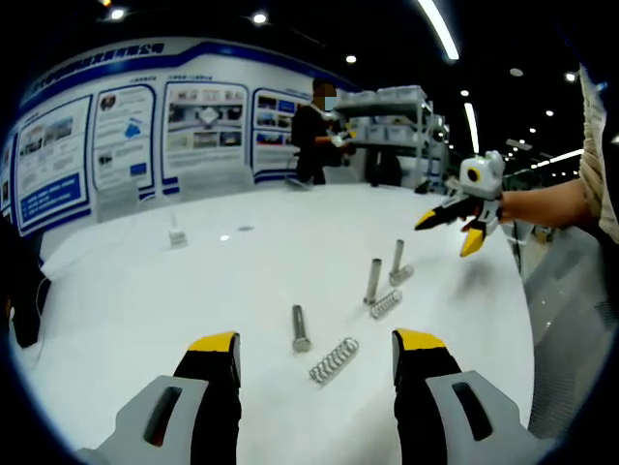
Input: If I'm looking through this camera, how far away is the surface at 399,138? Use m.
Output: Around 2.223 m
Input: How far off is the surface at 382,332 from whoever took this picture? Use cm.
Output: Around 18.6 cm
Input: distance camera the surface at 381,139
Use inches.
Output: Around 94.4 in
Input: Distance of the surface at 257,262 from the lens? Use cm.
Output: Around 32.5 cm
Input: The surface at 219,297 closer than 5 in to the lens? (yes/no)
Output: No
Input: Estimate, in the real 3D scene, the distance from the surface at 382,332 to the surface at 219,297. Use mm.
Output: Around 195 mm
